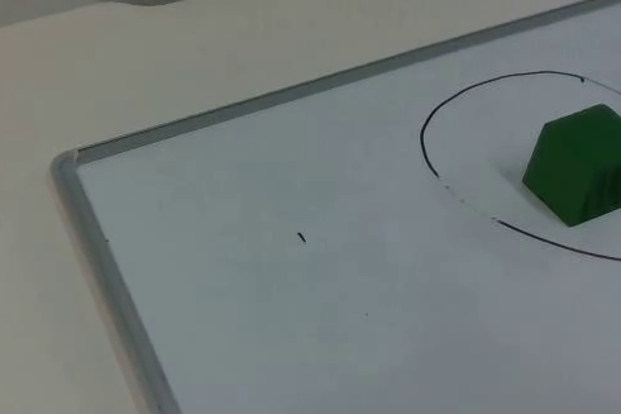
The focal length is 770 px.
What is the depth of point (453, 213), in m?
0.521
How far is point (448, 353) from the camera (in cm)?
45.1
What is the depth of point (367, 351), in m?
0.454
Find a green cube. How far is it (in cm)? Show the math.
Position in the image: (574, 166)
Endpoints: (572, 114), (572, 225)
Apparent size = 225 − 114 = 111 px
True size ≈ 7.0 cm
Distance from the camera = focal length × true size ÷ apparent size = 770 × 7.0 ÷ 111 = 48.6 cm
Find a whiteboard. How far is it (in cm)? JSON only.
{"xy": [352, 334], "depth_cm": 46.3}
